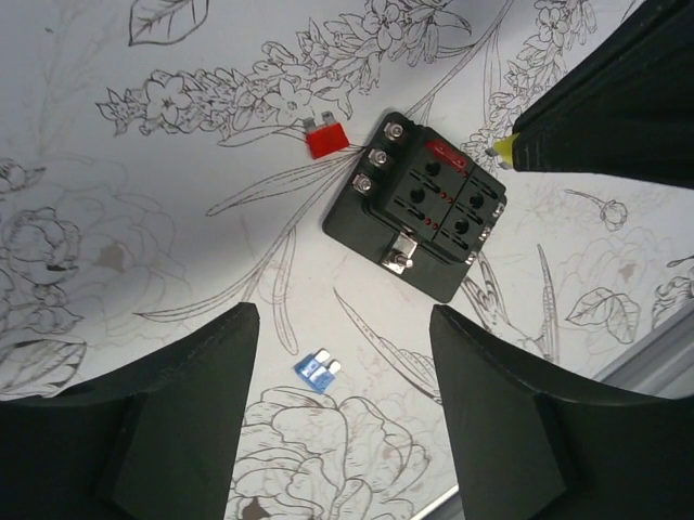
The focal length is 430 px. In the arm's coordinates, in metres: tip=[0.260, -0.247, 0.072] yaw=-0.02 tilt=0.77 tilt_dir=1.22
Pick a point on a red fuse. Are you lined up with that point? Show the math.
Red fuse: at (326, 138)
Where the gripper would land if lowered vertically: (294, 277)
Offset right in the image ≈ 0.017 m
Offset up in the image ≈ 0.067 m
Image right, in the arm's axes = (cos(yaw), sin(yaw)) = (cos(-0.02), sin(-0.02)) = (1.000, -0.020)
Image up, in the arm's axes = (-sin(yaw), cos(yaw)) = (0.020, 1.000)
Move = offset right × image right + offset up × image up = 0.017 × (1.000, -0.020) + 0.067 × (0.020, 1.000) = (0.018, 0.067) m
Goal = tip + move = (0.260, -0.247) + (0.018, 0.067) = (0.278, -0.180) m
Distance to move = √(0.018² + 0.067²) = 0.069 m
Lined up (within 0.02 m)? 0.069 ≥ 0.02, so no
